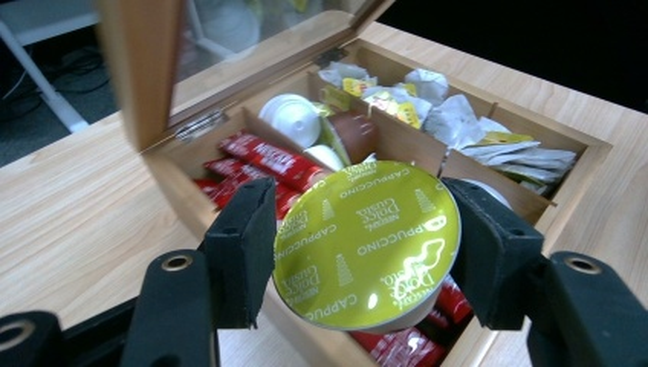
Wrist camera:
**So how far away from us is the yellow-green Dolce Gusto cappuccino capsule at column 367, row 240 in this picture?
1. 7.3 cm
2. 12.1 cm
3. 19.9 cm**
1.

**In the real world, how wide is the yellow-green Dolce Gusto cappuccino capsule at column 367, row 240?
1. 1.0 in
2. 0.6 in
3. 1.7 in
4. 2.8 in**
3.

